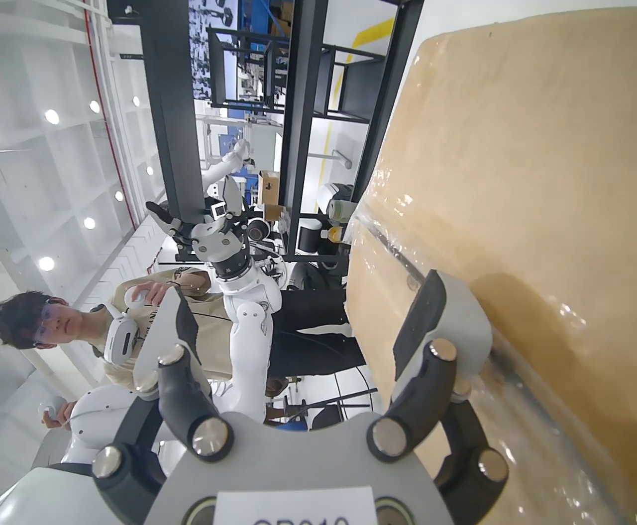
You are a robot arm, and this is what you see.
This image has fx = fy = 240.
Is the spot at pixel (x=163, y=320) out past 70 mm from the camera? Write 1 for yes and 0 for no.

1

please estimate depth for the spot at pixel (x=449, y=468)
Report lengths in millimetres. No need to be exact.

70 mm

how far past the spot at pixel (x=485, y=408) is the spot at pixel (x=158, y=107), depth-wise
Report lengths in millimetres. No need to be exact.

391 mm

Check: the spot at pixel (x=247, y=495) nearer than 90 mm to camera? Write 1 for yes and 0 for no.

1

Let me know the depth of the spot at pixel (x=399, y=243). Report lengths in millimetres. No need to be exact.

168 mm

